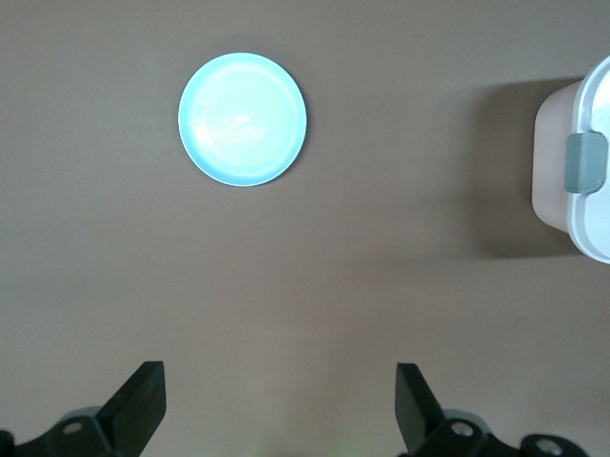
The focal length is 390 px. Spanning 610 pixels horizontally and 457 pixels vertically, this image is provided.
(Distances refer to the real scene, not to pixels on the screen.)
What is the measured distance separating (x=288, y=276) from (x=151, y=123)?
31.2 centimetres

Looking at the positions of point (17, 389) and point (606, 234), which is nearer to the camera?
point (606, 234)

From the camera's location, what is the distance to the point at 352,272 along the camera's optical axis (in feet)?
2.023

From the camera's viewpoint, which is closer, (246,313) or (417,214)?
(417,214)

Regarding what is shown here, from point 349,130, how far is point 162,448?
0.636m

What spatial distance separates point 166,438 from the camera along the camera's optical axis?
2.246ft

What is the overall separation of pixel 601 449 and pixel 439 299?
1.281 ft

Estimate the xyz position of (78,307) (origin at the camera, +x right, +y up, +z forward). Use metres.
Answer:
(-0.378, -0.133, 0.646)

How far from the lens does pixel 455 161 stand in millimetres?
580

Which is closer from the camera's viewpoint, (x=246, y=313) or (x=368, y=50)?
(x=368, y=50)

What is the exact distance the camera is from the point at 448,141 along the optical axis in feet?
1.889

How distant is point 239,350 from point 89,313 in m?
0.258

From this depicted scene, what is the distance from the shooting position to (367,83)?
56.6cm

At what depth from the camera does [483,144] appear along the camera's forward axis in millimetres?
574

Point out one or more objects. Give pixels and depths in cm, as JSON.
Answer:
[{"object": "white lidded box", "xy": [596, 161], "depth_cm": 42.0}, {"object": "blue plate", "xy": [243, 120], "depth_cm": 57.8}]

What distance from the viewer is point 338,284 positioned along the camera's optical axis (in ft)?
2.038

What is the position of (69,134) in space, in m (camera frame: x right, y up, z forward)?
(-0.360, 0.143, 0.596)

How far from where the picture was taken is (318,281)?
2.039ft
